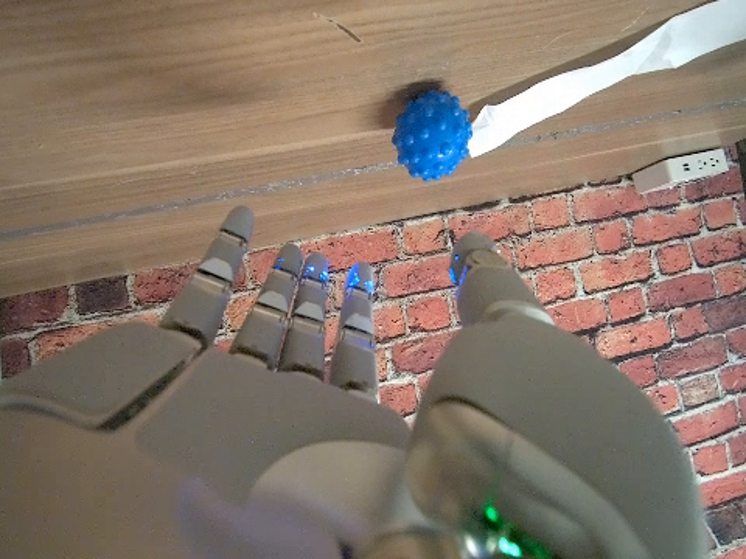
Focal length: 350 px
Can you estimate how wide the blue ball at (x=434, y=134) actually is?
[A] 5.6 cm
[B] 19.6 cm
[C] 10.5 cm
A
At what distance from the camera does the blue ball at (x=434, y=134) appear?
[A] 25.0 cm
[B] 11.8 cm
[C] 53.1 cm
A
